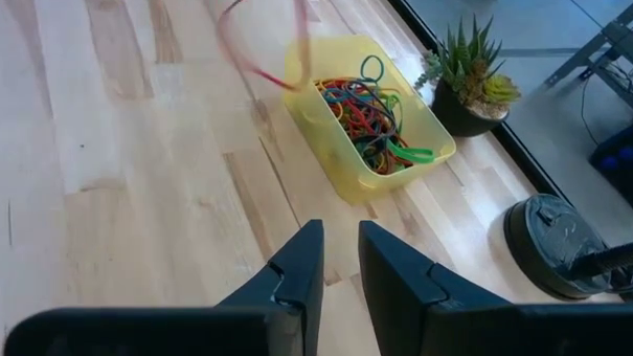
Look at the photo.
**Question:** What is the distance between the yellow translucent bin @ (365, 109) and pixel (16, 247), measured point to point? (Unit: cm) Round it.
**Answer:** Approximately 33 centimetres.

**Question:** Say whether pixel (548, 30) sits closer to the lens than the yellow translucent bin @ (365, 109) does. Write 1 for yes and 0 for no.
**Answer:** 0

**Question:** Depth of pixel (448, 198) from the viewer? (Unit: cm) Round it.
**Answer:** Roughly 41 centimetres.

**Question:** What's the camera depth reading for pixel (287, 232)? (Unit: cm) Round it.
**Answer:** Roughly 31 centimetres from the viewpoint.

